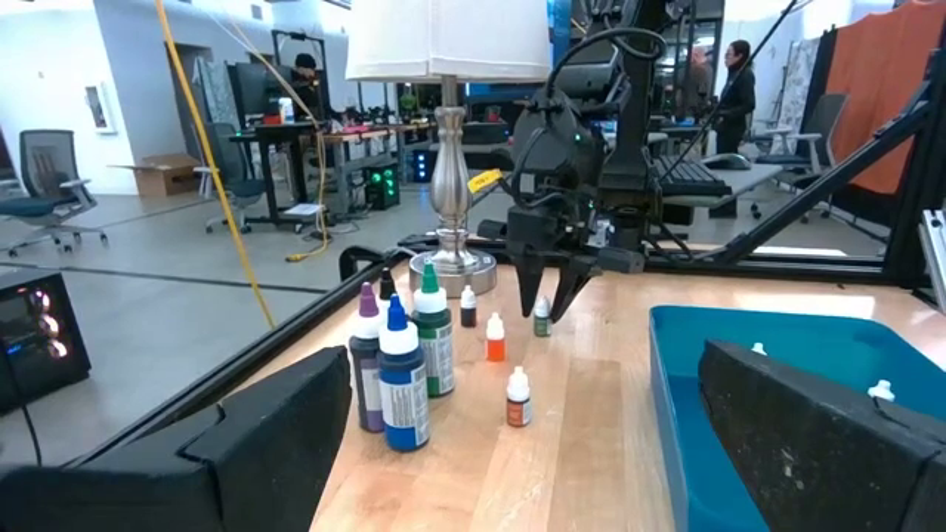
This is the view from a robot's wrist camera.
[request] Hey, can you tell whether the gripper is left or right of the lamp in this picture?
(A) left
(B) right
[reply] B
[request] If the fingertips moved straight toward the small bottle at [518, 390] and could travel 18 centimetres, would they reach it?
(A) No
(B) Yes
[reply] A
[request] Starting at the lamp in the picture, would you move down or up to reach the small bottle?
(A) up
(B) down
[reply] B
